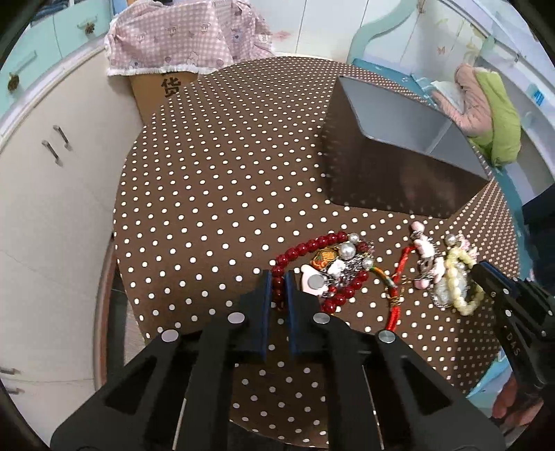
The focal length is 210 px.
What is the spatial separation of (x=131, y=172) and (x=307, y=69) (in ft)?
1.04

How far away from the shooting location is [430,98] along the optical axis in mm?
1010

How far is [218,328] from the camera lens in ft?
0.21

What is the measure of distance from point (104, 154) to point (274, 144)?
895mm

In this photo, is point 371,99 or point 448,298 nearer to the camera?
point 448,298

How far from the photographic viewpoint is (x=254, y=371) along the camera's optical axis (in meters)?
0.10

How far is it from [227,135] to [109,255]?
37.49 inches

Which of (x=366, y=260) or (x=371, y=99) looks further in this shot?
(x=371, y=99)

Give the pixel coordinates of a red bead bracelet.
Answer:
[312, 248]

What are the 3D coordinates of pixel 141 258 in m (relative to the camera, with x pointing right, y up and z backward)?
(-0.096, -0.025, -0.126)

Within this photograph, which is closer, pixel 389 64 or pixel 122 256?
pixel 122 256

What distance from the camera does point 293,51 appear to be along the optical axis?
44.61 inches

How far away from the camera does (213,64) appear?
600 mm

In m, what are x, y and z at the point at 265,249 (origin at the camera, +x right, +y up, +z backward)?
(-0.008, -0.017, -0.141)

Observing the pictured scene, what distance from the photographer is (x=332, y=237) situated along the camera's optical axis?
0.472 feet

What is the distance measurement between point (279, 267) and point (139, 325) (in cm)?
10.2

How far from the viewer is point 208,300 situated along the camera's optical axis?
0.12 meters

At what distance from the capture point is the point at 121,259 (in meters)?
0.12
